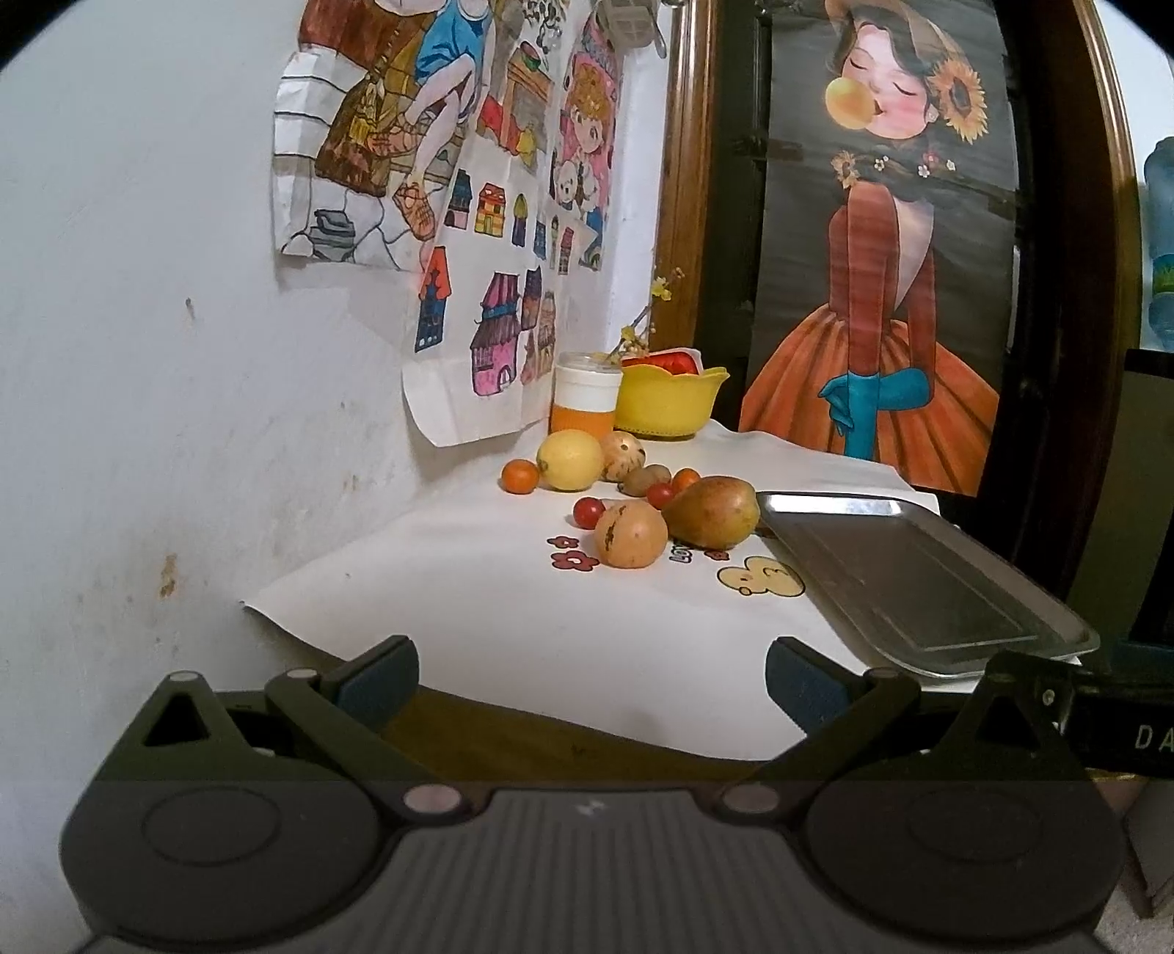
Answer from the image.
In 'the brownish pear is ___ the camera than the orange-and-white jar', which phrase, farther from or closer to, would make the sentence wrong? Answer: farther from
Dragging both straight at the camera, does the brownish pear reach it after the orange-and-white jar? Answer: no
